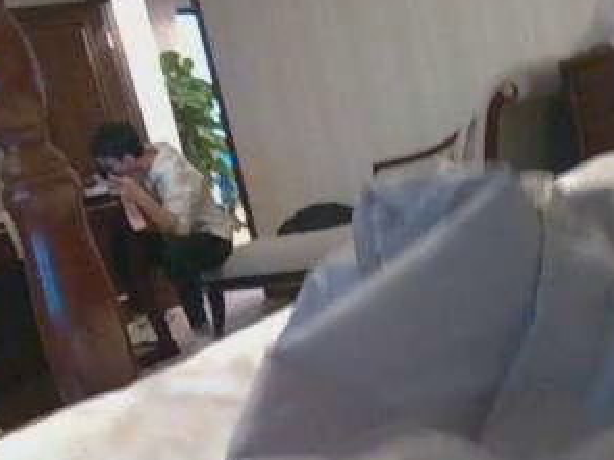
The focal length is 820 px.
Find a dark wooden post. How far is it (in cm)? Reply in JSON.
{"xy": [84, 336], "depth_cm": 92.7}
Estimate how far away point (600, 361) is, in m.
0.295
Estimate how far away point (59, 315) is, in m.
0.927
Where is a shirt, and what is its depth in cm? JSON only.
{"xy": [180, 188], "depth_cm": 385.1}
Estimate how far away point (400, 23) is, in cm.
383.6
